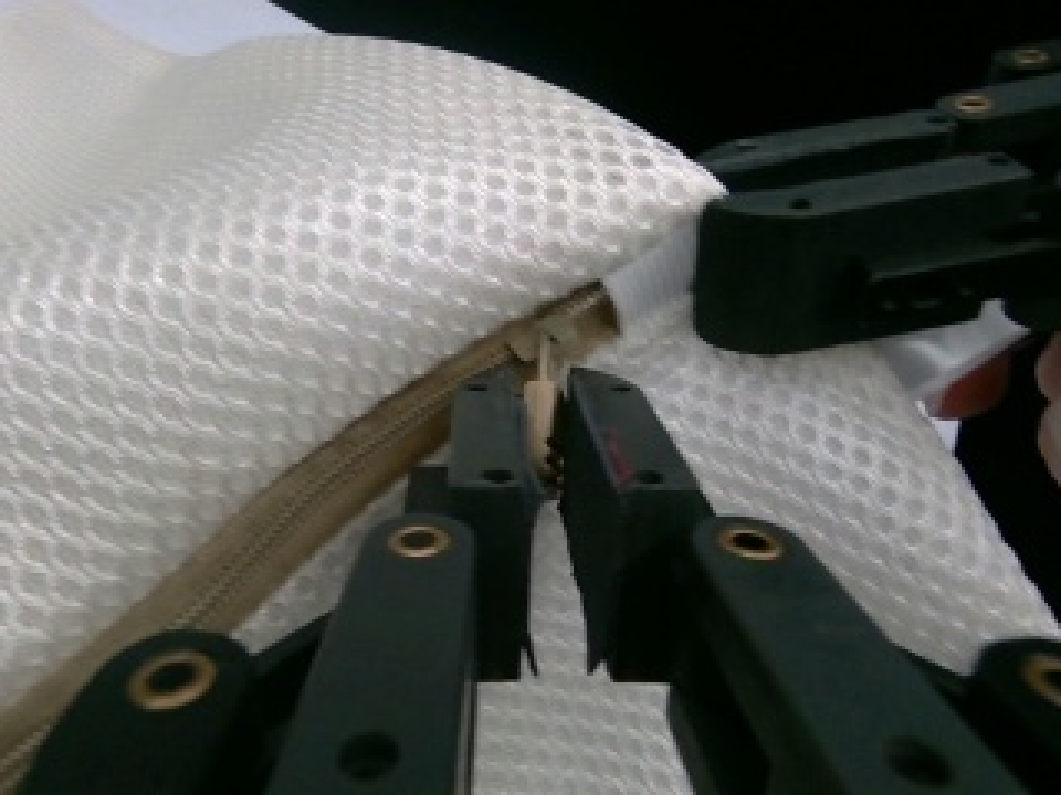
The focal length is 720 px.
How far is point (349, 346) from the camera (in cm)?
10.2
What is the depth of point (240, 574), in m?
0.098
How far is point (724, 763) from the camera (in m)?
0.060
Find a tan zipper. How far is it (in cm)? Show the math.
Location: (253, 554)
Edge pixels: (236, 514), (284, 577)
Apparent span = sqrt((284 - 236)^2 + (577 - 514)^2) = 79 px
Actual span: about 1.1 cm
Distance = focal length * actual span / apparent span = 720 * 1.1 / 79 = 10.0 cm
